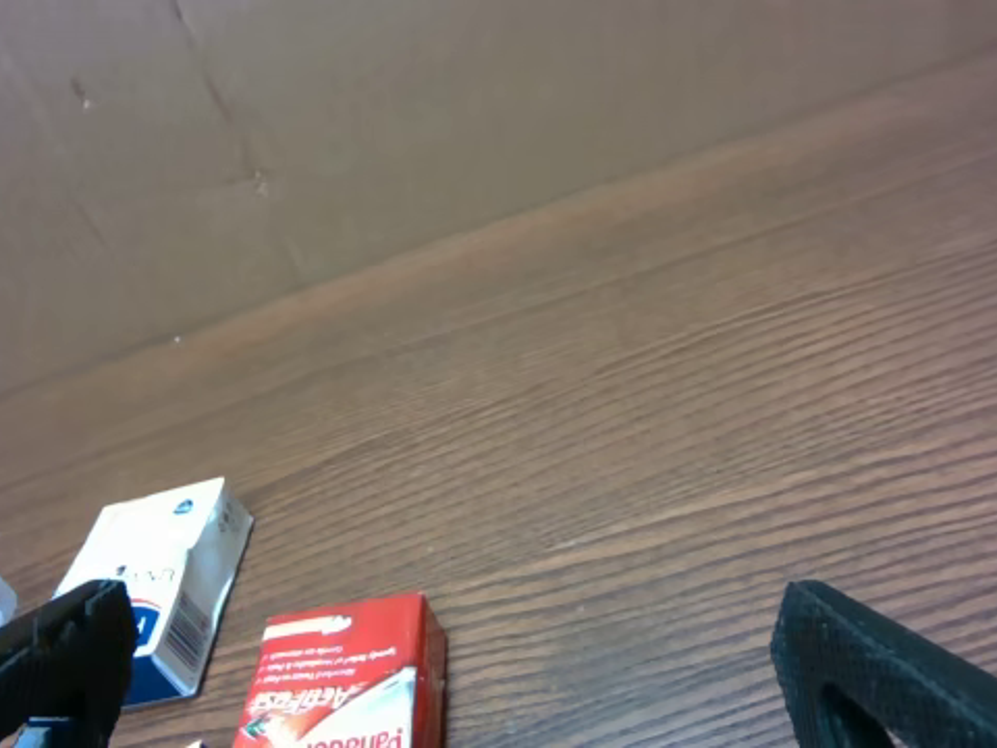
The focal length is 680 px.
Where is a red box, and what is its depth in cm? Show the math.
Pixel: (339, 676)
Edge pixels: (256, 670), (445, 670)
Span in pixels = 445 - 256 = 189 px
Actual span: about 7.4 cm
Depth = focal length * actual span / span in pixels = 680 * 7.4 / 189 = 26.6 cm
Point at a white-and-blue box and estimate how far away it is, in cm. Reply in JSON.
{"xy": [160, 562], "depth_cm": 32.0}
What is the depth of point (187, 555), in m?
0.321
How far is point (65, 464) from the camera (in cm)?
50.7
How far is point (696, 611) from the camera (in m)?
0.258
